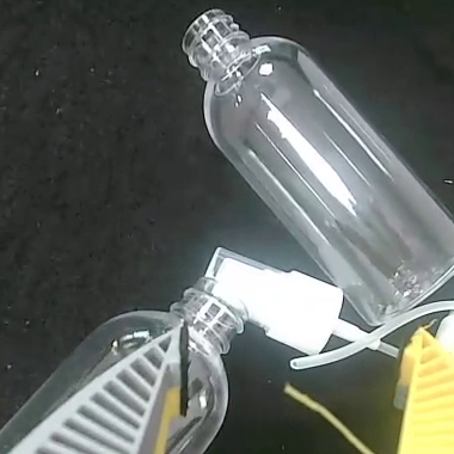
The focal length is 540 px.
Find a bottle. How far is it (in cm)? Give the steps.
Location: (335, 183)
Opposite edges: (194, 20), (429, 293)
Span in pixels = sqrt((429 - 194)^2 + (293 - 20)^2) = 360 px
Real span ≈ 11.5 cm
Depth = focal length * real span / span in pixels = 540 * 11.5 / 360 = 17.2 cm
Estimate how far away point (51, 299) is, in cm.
17.1
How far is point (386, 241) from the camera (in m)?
0.170
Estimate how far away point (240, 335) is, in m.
0.182
